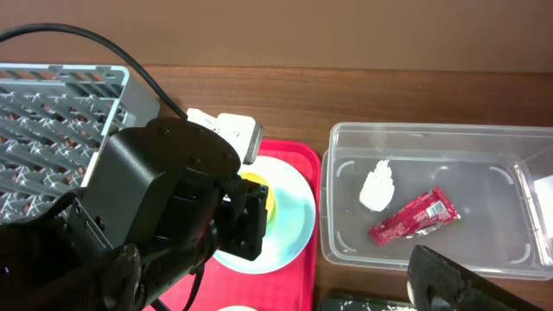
Input: What distance separates the tub at [346, 233] from the camera? (Unit: inches) Round it.
Output: 17in
Input: What's the camera depth reading for the surface at [174, 34]? (Unit: inches) Round it.
Output: 21in
Input: Given 5in, is the surface at [225, 142] nearer the camera than that? Return a boolean.
Output: false
Input: What is the direct line distance between the surface at [68, 102] and the tub at [346, 233]? (Unit: inches) Round it.
Output: 23in
Input: Checking: how far is the surface at [225, 142] from the surface at [191, 103]? (Unit: inches) Round it.
Output: 16in
Input: Depth-wise, the surface at [276, 247] or the surface at [191, 103]: which comes first?
Output: the surface at [276, 247]
Input: Please determine whether the surface at [377, 31] is closer to the camera than the surface at [68, 102]. Return a boolean.
Output: true
Input: Estimate the camera's range to the surface at [303, 142]. (Unit: inches) Round it.
Output: 20in
